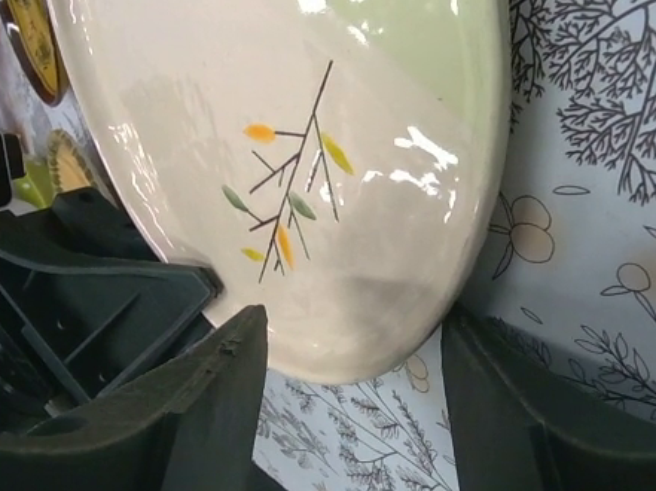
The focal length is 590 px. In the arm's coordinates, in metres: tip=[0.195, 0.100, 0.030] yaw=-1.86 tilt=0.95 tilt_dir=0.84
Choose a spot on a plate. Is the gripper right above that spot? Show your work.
Plate: pixel (284, 48)
Where the gripper would land: (386, 300)
Error right in the picture ~ -0.040 m
Error up in the picture ~ 0.059 m
Picture right, in the arm's axes = (cos(yaw), sin(yaw)) = (cos(-1.86), sin(-1.86)) = (-0.285, -0.958)
Picture up, in the arm's axes = (-sin(yaw), cos(yaw)) = (0.958, -0.285)
Move = error right * picture right + error up * picture up = -0.040 * (-0.285, -0.958) + 0.059 * (0.958, -0.285) = (0.068, 0.022) m
New position = tip + move = (0.195, 0.100) + (0.068, 0.022) = (0.263, 0.122) m
Distance to move = sqrt(0.068**2 + 0.022**2) = 0.071 m
Lined up (within 0.02 m)? 0.071 >= 0.02, so no
